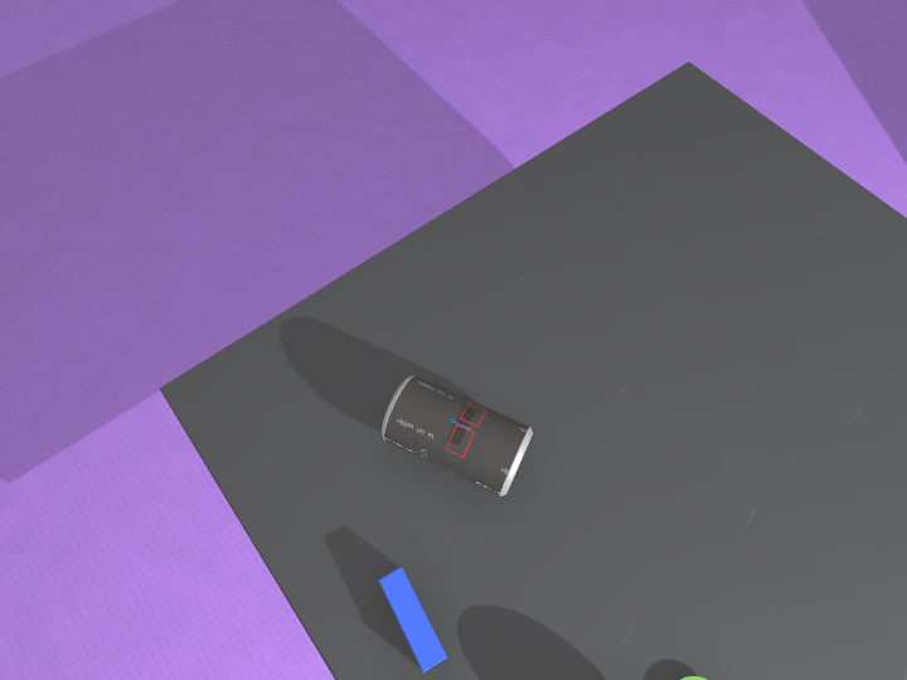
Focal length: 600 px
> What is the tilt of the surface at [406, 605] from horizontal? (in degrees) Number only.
0
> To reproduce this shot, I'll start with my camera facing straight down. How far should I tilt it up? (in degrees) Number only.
27
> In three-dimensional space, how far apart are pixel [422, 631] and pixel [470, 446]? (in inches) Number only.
5.8
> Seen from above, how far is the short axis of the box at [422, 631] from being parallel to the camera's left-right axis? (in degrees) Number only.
30
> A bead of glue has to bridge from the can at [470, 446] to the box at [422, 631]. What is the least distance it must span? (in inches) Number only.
3.4
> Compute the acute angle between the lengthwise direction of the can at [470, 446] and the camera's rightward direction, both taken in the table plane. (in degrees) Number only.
26
